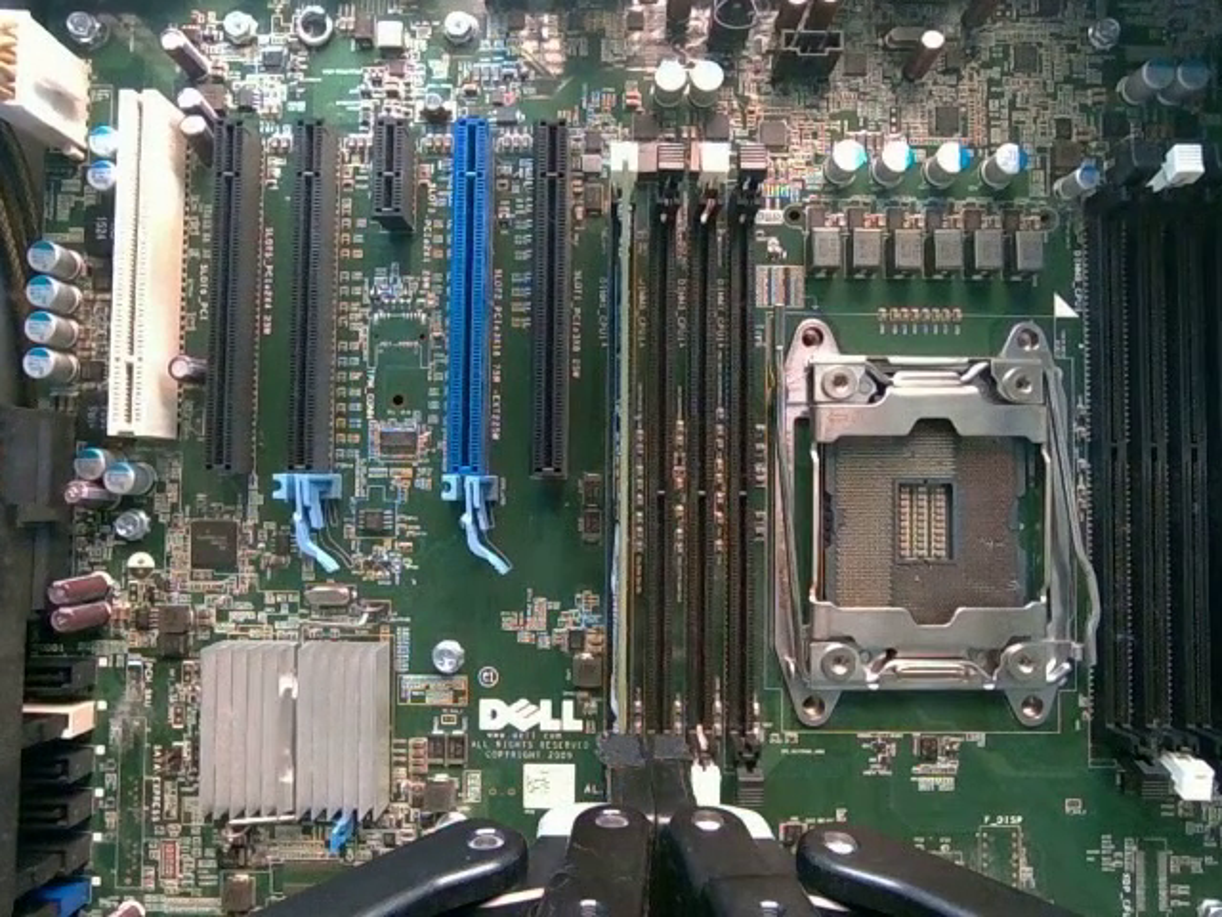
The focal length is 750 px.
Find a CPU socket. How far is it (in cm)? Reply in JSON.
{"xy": [930, 564], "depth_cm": 19.1}
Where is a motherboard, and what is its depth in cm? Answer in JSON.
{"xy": [527, 386], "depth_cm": 19.5}
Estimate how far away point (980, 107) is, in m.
0.20
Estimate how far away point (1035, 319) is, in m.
0.20
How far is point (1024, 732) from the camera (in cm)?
19.1
